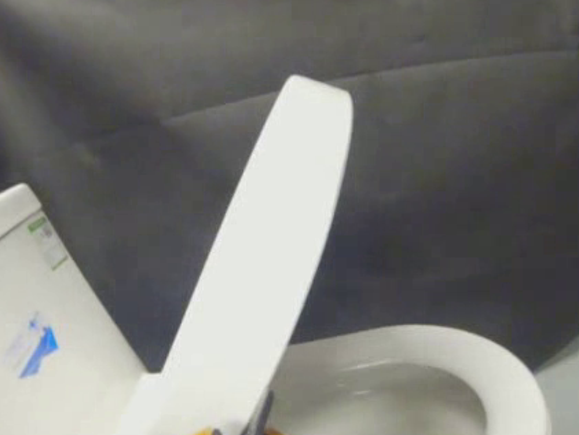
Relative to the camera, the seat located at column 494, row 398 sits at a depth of 35.8 cm.
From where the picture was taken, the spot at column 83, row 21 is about 62.6 cm away.
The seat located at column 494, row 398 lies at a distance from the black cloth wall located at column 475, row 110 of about 47.4 cm.
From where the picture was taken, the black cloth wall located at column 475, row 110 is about 63.4 cm away.
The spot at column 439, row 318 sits 75.3 cm from the camera.
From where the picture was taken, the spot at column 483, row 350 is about 40.5 cm away.
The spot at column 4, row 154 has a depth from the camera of 67.8 cm.
